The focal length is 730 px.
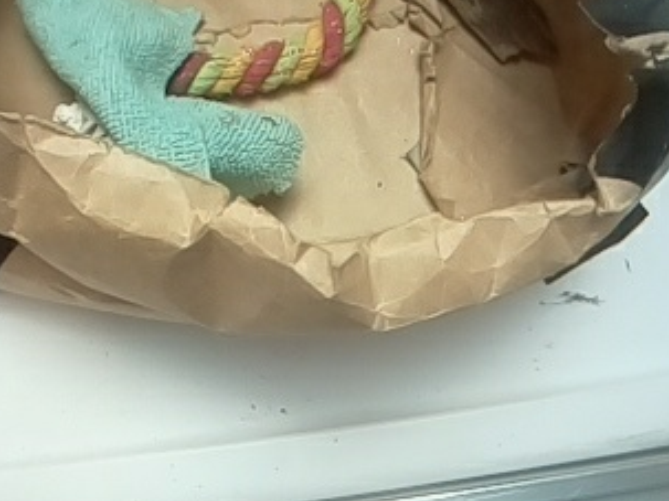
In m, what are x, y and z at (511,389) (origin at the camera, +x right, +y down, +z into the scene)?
(0.064, 0.050, 0.268)

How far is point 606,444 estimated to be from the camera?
0.27 m

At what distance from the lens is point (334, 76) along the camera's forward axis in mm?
293

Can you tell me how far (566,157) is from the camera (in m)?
0.29

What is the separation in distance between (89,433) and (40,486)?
0.085 feet

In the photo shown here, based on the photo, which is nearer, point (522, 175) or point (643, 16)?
point (643, 16)

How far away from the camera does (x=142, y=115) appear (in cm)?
22.1

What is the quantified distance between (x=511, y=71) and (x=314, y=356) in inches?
5.32

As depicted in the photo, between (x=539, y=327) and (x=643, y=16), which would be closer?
(x=643, y=16)

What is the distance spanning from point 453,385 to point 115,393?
4.79 inches

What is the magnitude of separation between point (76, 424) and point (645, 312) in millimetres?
212

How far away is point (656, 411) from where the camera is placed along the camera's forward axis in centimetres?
27.2

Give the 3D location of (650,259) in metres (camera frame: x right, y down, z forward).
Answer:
(0.116, 0.003, 0.281)

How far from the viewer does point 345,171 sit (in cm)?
28.7

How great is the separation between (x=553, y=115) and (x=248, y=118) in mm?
123

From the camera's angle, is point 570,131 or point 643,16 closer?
point 643,16

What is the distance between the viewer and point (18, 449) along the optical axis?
0.803ft

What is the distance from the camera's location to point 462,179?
290mm

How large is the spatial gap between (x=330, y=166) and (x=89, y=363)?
117mm

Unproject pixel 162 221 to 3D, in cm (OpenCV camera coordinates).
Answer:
(-3.9, -0.7, 16.7)

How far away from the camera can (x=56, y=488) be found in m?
0.24
